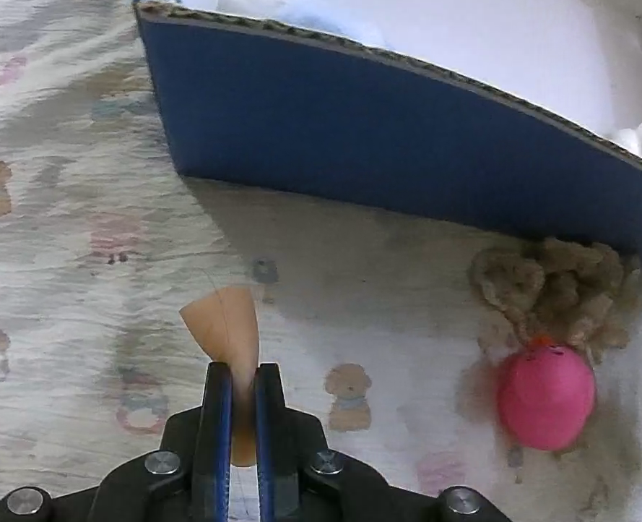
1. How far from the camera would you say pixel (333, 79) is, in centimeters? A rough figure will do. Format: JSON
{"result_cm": 8}
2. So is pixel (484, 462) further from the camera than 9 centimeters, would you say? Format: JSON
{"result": true}
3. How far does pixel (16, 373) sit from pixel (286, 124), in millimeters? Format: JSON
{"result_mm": 136}
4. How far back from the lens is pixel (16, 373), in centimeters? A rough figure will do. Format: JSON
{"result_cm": 14}
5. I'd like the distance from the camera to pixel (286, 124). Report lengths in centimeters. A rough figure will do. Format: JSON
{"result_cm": 11}
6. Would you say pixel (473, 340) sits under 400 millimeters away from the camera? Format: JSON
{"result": true}
